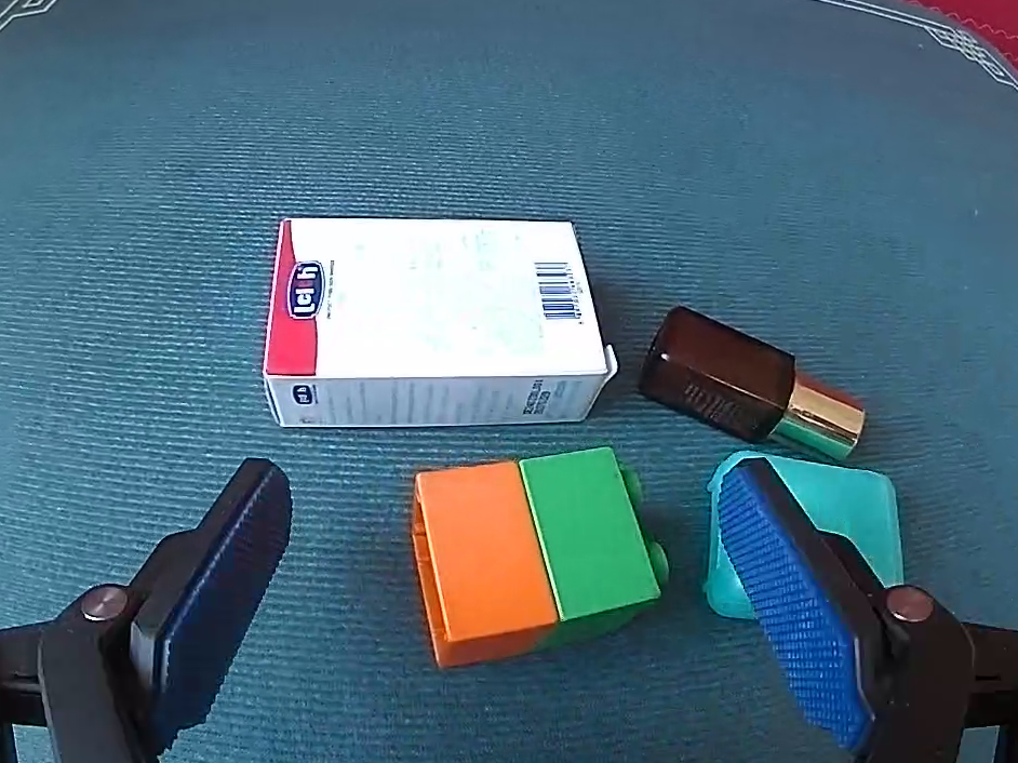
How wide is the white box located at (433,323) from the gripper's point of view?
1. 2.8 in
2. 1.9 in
2
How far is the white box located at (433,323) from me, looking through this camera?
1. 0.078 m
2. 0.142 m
2
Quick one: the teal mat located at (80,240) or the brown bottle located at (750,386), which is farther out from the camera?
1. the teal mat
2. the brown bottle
1
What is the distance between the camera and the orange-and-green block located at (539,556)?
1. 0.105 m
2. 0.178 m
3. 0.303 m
1
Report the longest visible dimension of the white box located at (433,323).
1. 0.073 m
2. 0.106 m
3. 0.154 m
1
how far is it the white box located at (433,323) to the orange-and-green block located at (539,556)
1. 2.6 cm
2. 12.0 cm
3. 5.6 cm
3
